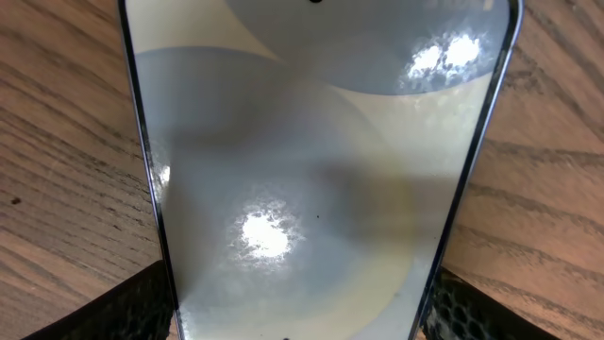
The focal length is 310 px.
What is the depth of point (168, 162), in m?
0.071
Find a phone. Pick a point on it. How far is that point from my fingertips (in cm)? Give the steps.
Where the fingertips would meet: pixel (299, 279), depth: about 9.5 cm
Phone: pixel (315, 100), depth: about 6.3 cm
Forward = object depth - fingertip depth = 6.3 - 9.5 = -3.2 cm
Right of the fingertips: about 0.4 cm
Down from the fingertips: about -4.8 cm
Straight-line distance = sqrt(forward^2 + right^2 + down^2) = sqrt((-3.2)^2 + 0.4^2 + (-4.8)^2) = 5.8 cm
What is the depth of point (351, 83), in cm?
6.1
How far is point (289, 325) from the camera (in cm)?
8.8
